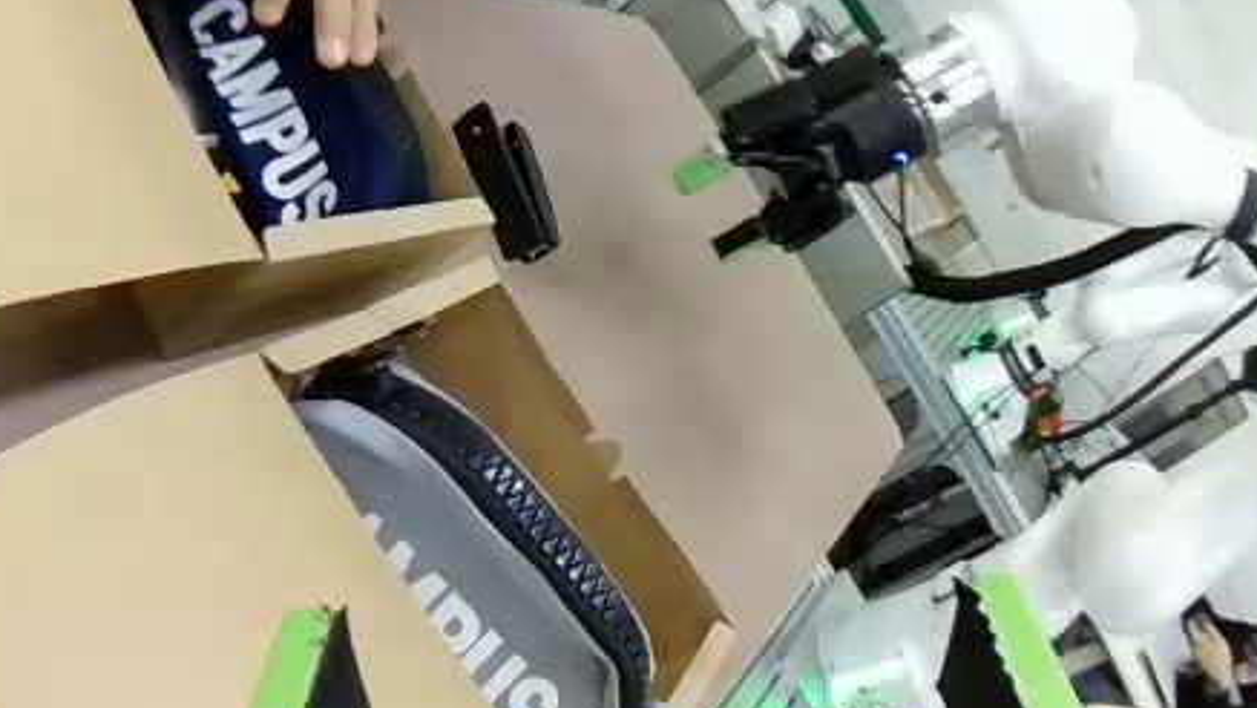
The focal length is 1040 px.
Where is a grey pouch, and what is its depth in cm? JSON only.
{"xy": [542, 628], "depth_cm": 39.6}
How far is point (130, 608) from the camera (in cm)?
27.1
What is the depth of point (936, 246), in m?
2.20
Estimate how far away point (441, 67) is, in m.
0.78
